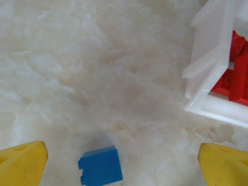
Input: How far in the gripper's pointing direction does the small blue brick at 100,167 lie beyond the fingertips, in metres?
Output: 0.038 metres
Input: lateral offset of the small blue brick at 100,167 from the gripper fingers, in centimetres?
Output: Left by 2.2 centimetres
